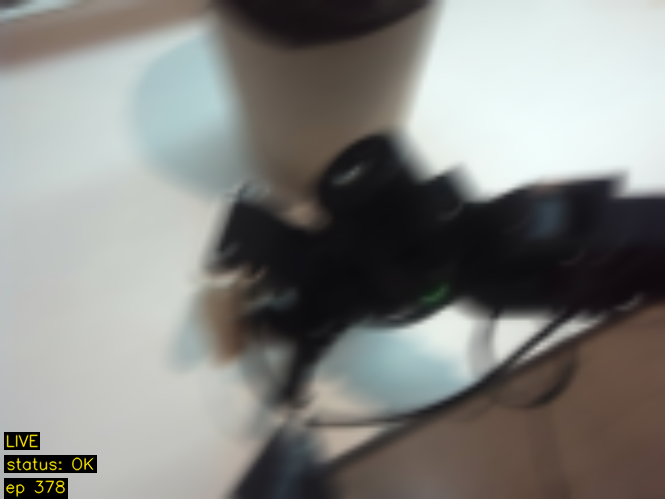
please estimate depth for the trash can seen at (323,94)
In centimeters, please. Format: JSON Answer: {"value_cm": 40.2}
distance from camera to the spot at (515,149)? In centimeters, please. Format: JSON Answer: {"value_cm": 56.5}
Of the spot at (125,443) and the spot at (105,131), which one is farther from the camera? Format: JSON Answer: {"value": "spot at (105,131)"}
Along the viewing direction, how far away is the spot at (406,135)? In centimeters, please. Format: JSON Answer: {"value_cm": 57.2}
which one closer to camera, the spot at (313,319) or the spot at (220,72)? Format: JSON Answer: {"value": "spot at (313,319)"}
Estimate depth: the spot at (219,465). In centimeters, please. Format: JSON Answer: {"value_cm": 38.2}
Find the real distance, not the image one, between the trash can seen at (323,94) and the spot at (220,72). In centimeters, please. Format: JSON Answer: {"value_cm": 27.8}
